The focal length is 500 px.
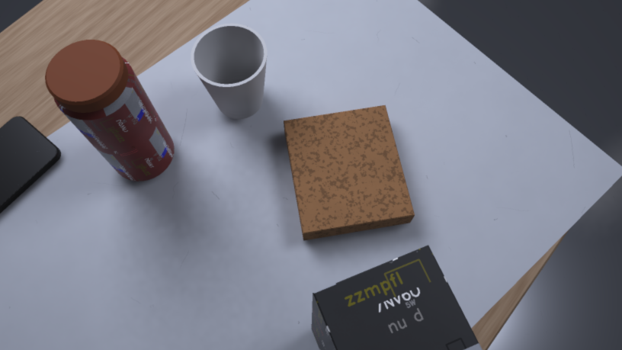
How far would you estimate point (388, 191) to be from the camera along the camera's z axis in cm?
47.5

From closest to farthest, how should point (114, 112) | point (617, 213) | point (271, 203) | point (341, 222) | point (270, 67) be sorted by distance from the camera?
point (114, 112) → point (341, 222) → point (271, 203) → point (270, 67) → point (617, 213)

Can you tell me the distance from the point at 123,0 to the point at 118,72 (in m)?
0.270

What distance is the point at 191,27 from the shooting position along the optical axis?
1.906ft

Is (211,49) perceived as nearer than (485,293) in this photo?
No

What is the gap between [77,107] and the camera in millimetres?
369

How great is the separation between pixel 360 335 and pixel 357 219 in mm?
211

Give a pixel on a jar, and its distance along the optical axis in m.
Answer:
(110, 108), 0.383 m

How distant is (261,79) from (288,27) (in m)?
0.128

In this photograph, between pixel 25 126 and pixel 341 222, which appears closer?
pixel 341 222

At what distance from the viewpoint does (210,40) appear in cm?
48.7

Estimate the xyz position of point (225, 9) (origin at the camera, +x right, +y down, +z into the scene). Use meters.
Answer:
(-0.102, -0.197, 0.591)

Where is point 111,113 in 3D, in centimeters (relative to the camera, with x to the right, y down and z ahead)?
(-15.5, -4.8, 38.5)

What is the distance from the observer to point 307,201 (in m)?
0.471

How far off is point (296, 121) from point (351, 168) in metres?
0.075

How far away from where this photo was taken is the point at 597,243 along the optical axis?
1.440 metres

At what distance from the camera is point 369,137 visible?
0.497 meters

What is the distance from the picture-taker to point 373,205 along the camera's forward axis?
46.9 centimetres

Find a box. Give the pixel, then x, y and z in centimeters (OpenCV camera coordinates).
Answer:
(347, 172), at (3.5, -0.2, 48.2)

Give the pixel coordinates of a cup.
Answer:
[232, 65]
